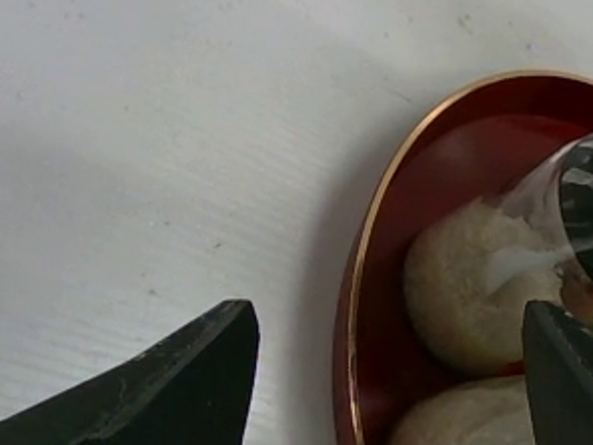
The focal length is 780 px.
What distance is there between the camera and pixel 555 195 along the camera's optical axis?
225mm

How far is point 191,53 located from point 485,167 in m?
0.137

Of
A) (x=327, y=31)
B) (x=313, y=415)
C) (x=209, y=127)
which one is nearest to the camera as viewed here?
(x=313, y=415)

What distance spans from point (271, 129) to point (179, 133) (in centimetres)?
3.6

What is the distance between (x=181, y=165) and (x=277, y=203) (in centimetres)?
3.7

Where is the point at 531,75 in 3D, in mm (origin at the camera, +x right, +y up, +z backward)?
(106, 67, -342)

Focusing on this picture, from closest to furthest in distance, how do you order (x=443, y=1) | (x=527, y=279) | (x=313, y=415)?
(x=527, y=279), (x=313, y=415), (x=443, y=1)

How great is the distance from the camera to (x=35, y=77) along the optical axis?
0.261 metres

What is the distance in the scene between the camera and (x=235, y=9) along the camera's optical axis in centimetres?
30.9

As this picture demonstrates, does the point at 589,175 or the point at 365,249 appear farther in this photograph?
the point at 365,249

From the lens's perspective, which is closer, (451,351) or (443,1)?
(451,351)

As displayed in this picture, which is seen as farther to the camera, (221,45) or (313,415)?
(221,45)

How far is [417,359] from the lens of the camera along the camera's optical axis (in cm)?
28.8

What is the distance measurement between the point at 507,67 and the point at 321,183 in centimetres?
13.8

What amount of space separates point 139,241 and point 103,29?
7.7 centimetres

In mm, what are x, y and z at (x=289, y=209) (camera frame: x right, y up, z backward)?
(-2, 5, -288)

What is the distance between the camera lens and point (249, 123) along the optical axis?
0.962 feet

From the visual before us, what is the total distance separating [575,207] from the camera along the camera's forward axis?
0.712 feet

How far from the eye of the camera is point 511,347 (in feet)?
0.864

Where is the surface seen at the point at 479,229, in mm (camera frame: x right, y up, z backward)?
(64, -2, -265)

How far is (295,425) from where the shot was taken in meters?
0.259

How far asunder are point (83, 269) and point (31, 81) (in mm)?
63

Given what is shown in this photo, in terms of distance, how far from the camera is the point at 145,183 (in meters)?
0.266
